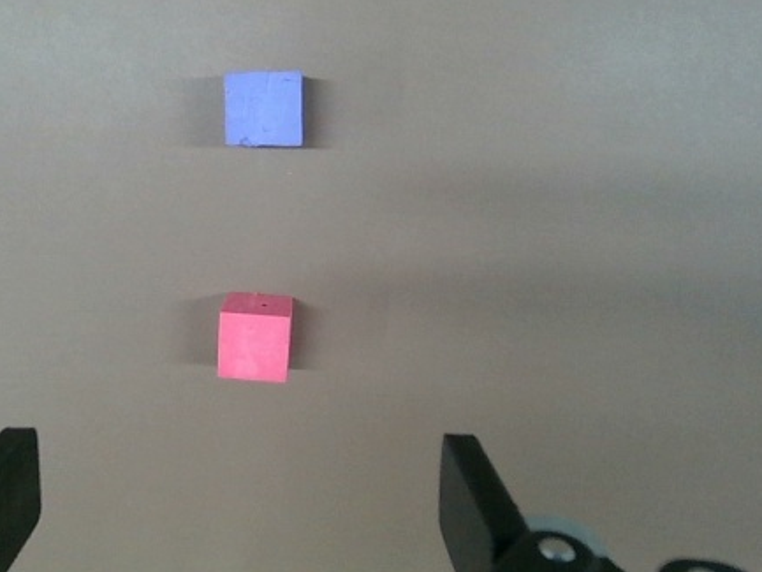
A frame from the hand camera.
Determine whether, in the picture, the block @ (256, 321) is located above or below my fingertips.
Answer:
Above.
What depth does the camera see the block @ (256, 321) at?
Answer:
57.7 cm.
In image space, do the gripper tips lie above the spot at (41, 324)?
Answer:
No.
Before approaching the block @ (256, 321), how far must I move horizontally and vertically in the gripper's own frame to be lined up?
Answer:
Left: 1.4 cm, down: 6.3 cm.
